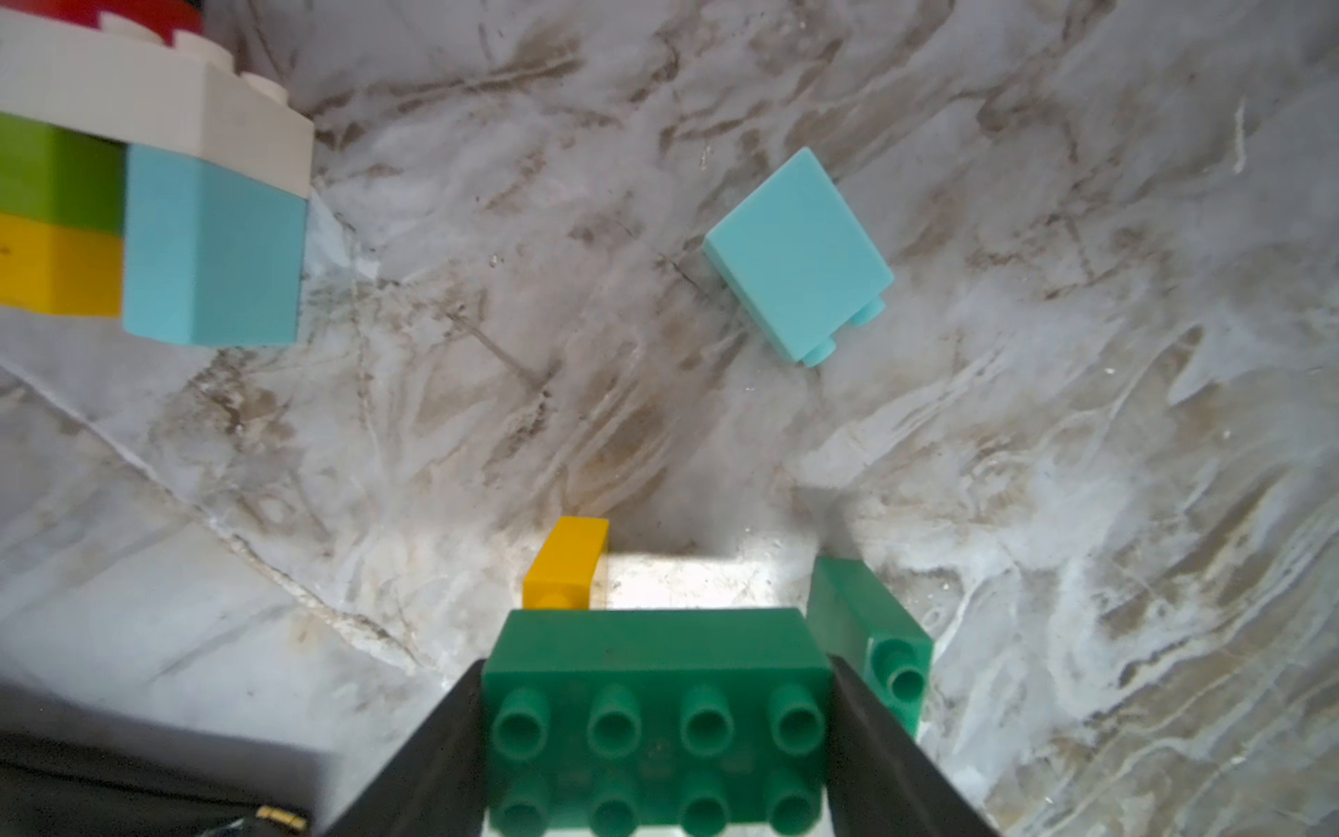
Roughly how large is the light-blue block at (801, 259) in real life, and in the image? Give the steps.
True span ≈ 4.0 cm
Edges: (750, 194), (853, 325)
Span in the image = √((853 − 750)² + (325 − 194)²) = 167 px
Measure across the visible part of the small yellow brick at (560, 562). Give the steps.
True span ≈ 1.6 cm
Edges: (537, 556), (595, 573)
Span in the image = √((595 − 537)² + (573 − 556)²) = 60 px
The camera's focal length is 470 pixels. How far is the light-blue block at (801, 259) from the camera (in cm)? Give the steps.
Depth = focal length × true span ÷ span in the image = 470 × 4.0 ÷ 167 = 11.3 cm
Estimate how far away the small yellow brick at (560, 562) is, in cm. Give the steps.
Depth = focal length × true span ÷ span in the image = 470 × 1.6 ÷ 60 = 12.5 cm
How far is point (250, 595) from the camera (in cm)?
14.8
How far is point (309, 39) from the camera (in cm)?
12.5
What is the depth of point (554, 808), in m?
0.08
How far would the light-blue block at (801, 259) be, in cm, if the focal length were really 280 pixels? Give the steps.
Depth = focal length × true span ÷ span in the image = 280 × 4.0 ÷ 167 = 6.7 cm
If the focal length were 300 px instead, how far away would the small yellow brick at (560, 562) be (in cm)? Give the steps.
Depth = focal length × true span ÷ span in the image = 300 × 1.6 ÷ 60 = 8.0 cm
